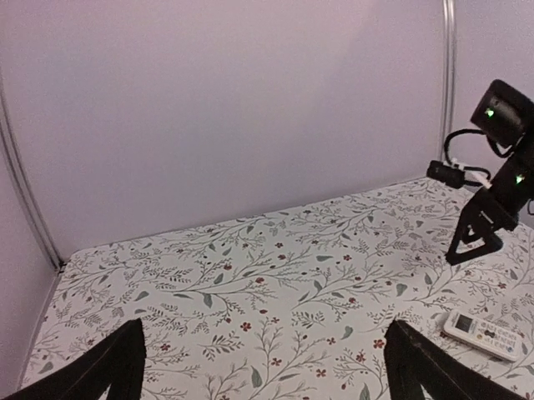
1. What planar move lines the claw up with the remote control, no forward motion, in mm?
right: 308 / down: 231
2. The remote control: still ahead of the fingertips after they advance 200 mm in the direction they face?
no
